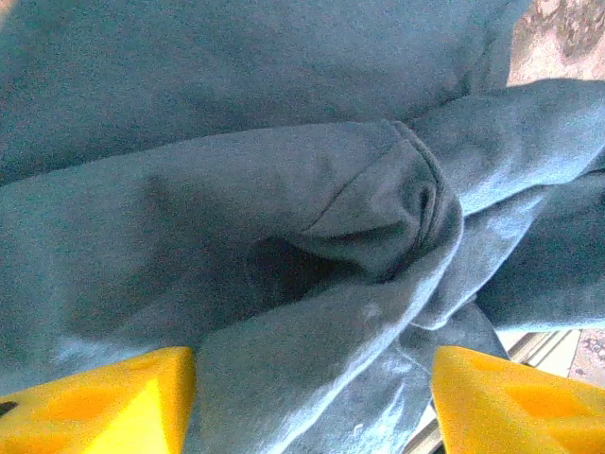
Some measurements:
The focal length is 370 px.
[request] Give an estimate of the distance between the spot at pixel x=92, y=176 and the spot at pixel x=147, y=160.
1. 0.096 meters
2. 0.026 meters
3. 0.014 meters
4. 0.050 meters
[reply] 3.
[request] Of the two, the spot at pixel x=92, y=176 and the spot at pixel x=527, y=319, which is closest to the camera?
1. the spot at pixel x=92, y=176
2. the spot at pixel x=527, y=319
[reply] 1.
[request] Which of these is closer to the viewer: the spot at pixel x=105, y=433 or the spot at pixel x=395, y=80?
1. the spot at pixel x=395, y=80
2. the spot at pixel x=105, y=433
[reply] 2.
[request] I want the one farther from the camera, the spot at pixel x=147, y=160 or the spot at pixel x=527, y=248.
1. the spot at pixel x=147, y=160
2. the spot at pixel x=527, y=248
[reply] 2.
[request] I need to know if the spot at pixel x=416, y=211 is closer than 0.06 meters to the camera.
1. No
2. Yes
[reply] 1.
